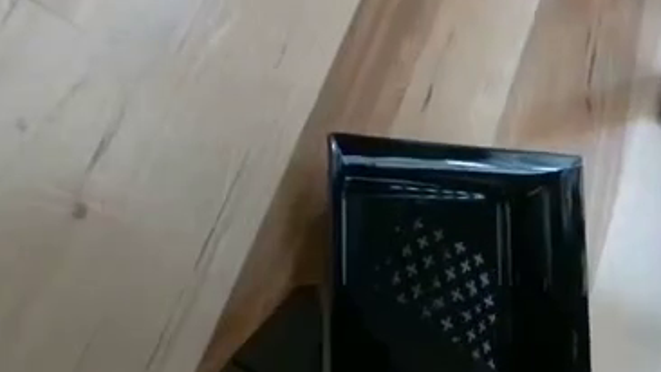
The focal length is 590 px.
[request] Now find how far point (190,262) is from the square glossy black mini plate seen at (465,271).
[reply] 2.3 in
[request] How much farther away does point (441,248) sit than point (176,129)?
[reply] 0.8 in
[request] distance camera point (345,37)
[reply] 4.9 in
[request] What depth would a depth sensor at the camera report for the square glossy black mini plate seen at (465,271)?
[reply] 5.0 in
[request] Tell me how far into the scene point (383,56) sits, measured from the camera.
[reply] 5.1 in
